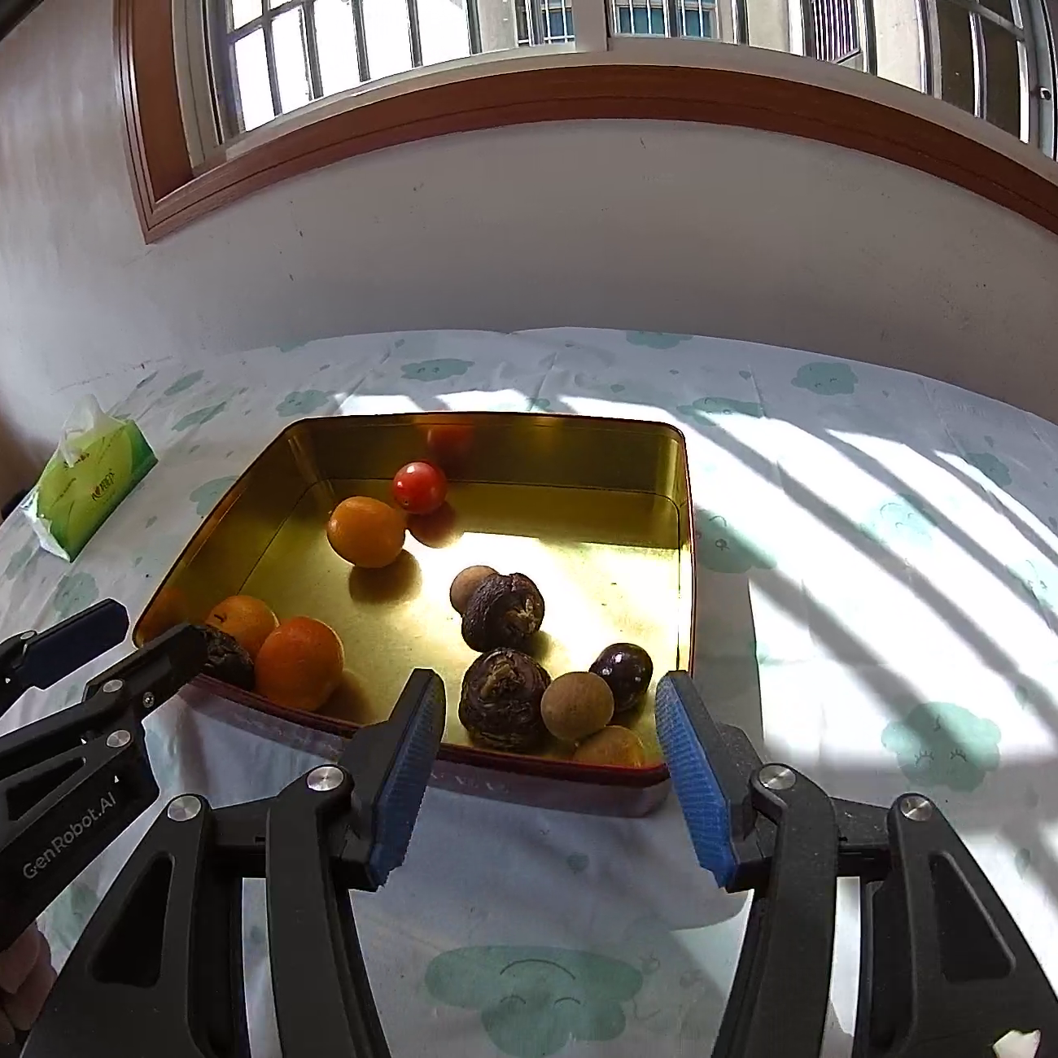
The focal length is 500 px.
Q: Dragging both straight at the camera, does the red tomato at (x=418, y=487) reach it before the dark wrinkled fruit at (x=504, y=684)?
A: No
Q: If the orange at (x=300, y=659) were shoved to the left across the picture, would it head toward the edge or the middle?
A: The edge
Q: From the viewpoint of someone standing in front of the camera but facing away from the lens, on which side, left or right, does the dark wrinkled fruit at (x=504, y=684) sit relative to the orange at (x=300, y=659)?
A: Right
